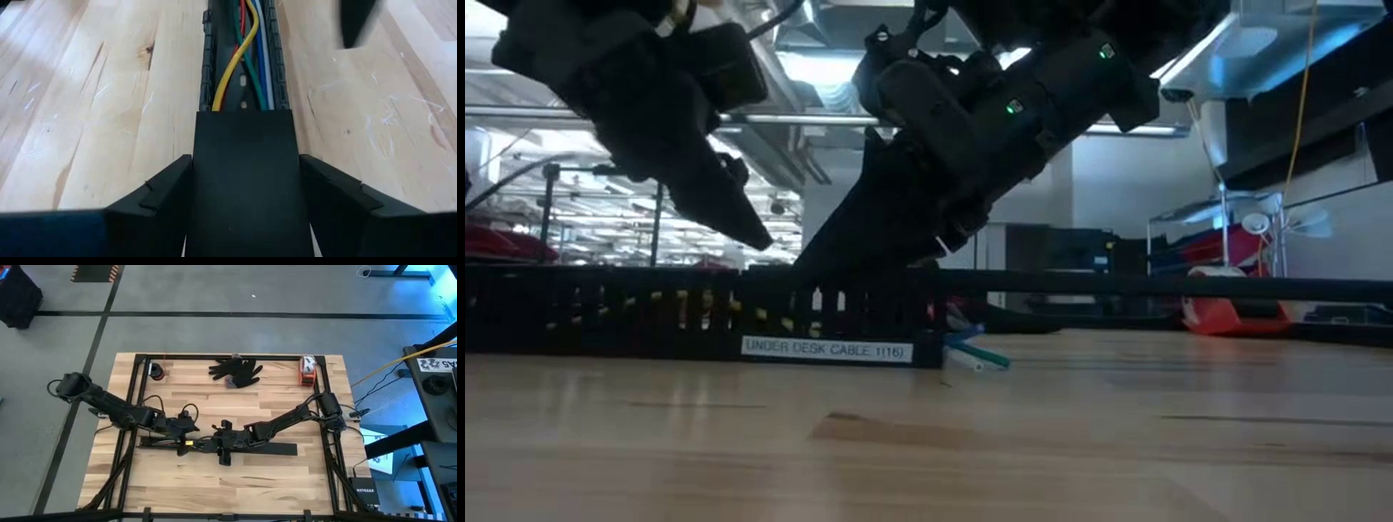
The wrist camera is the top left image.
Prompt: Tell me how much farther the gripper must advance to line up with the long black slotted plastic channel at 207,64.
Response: 1.9 in

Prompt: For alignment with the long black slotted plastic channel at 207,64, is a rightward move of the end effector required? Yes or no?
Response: No

